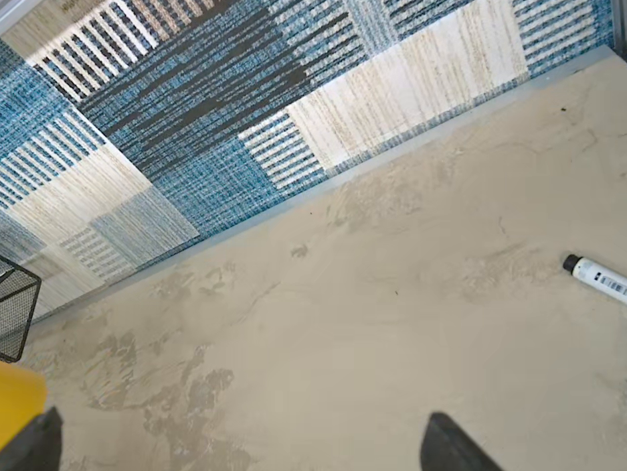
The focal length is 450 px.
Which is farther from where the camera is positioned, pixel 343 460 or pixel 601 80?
pixel 601 80

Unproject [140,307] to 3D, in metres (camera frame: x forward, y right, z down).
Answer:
(0.635, -0.253, 0.097)

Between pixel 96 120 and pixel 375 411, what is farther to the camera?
pixel 96 120

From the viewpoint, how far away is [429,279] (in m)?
0.464

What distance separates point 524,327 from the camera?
1.332 ft

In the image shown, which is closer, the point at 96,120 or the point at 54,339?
the point at 96,120

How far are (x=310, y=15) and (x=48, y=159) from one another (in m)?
0.374

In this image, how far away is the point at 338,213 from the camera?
0.557 meters

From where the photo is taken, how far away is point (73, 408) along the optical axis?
592mm

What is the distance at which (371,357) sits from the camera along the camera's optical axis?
449 mm

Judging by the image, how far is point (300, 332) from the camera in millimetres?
496

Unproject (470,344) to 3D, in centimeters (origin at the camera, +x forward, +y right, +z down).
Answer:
(41.8, 12.7, 8.3)

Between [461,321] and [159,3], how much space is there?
15.92 inches

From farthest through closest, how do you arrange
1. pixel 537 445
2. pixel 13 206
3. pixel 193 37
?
pixel 13 206 → pixel 193 37 → pixel 537 445

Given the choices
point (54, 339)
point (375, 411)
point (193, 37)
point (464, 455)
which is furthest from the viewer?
point (54, 339)

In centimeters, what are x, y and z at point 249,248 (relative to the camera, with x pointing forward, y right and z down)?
(59.5, -8.7, 1.4)

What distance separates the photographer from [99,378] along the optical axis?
0.597m

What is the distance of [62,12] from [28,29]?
4.4cm

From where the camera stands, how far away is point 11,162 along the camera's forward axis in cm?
53.5

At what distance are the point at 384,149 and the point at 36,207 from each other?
0.491 meters

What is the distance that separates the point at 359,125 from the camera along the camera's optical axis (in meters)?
0.573

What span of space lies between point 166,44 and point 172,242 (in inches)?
11.98

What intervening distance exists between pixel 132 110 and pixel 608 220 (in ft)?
1.592
